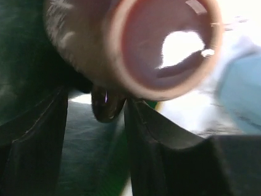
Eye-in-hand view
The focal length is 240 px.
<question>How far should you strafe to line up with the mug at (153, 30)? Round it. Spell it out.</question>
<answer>Right: two centimetres.</answer>
